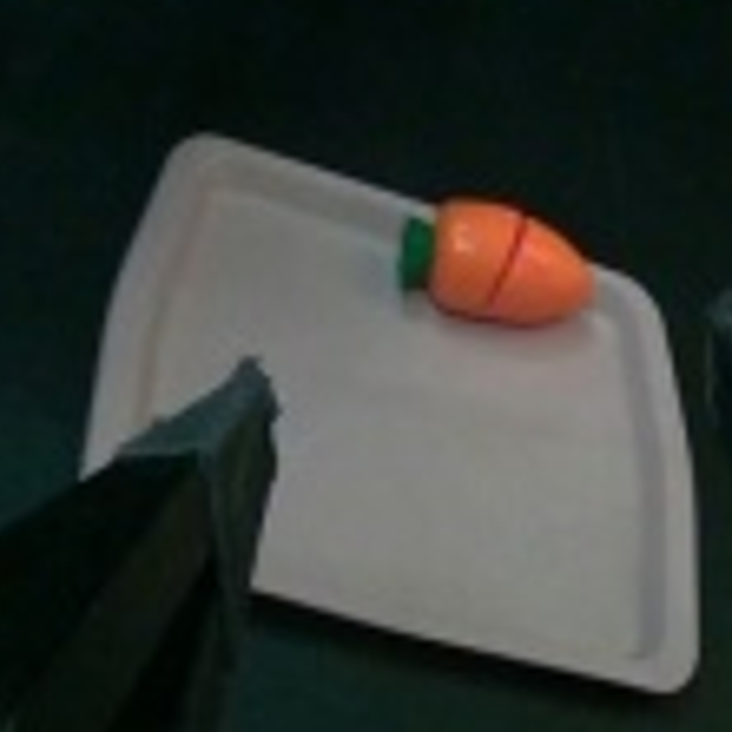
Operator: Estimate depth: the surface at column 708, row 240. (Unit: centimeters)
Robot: About 52cm
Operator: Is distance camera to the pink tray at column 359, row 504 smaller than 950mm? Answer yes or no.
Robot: Yes
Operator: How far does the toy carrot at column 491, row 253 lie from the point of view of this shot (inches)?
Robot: About 17in
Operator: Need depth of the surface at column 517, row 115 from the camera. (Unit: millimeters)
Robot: About 532mm
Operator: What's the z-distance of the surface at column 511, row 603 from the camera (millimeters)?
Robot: About 386mm
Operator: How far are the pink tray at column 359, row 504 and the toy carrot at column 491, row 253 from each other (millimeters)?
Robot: About 100mm
